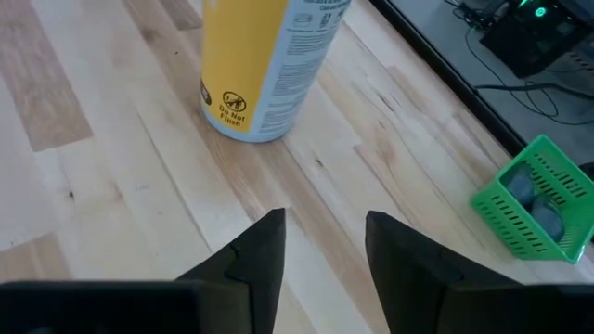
[INFO] the jar at (269,64) left/right of gripper: Left.
[INFO] the jar at (269,64) height off gripper centerline, wrist view: 4.9 cm up.
[INFO] the jar at (269,64) along-axis offset from the fingertips: 14.8 cm.
